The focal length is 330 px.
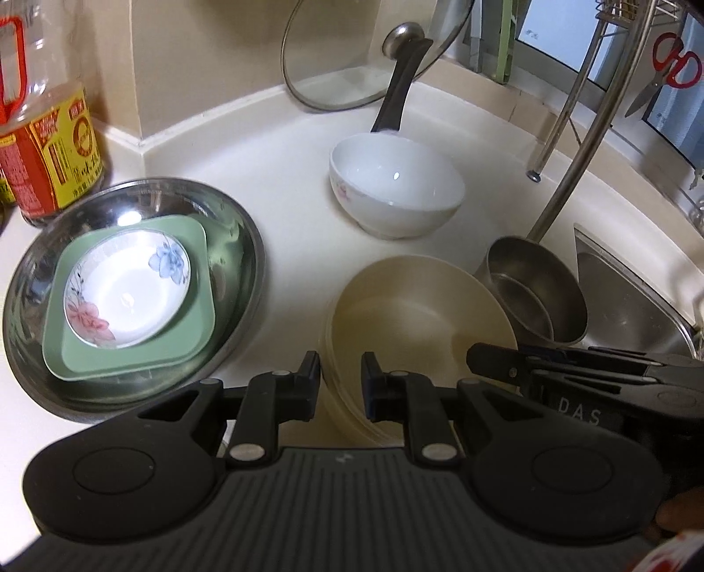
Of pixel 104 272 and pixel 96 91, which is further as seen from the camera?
pixel 96 91

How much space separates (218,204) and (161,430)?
0.214 metres

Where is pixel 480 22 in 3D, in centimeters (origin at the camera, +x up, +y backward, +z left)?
(44.5, -40.5, -23.9)

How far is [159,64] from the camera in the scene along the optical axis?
21.6 centimetres

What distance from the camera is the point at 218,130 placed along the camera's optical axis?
321 mm

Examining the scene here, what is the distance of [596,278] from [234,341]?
0.570 metres

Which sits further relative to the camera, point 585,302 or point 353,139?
point 353,139

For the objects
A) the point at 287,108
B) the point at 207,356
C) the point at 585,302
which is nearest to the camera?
the point at 207,356

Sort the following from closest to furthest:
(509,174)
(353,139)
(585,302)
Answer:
(585,302), (353,139), (509,174)

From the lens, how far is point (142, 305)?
20.6cm

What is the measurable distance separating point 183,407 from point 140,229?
0.210 metres

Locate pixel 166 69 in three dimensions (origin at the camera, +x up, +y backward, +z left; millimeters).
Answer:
(193, -227, 165)

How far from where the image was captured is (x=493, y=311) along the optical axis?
18.8 cm

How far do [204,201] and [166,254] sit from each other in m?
0.055

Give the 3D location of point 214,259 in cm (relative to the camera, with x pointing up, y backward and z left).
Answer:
(1.3, -23.4, 9.8)

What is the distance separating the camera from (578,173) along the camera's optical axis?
0.248 meters

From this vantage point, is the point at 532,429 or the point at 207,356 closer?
the point at 532,429

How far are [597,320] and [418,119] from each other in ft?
1.680

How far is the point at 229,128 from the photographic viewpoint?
0.334 m

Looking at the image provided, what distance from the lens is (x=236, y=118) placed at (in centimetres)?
33.6

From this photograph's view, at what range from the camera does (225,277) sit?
8.76 inches

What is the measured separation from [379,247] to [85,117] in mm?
322

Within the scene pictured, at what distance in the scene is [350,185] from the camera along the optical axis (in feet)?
0.801
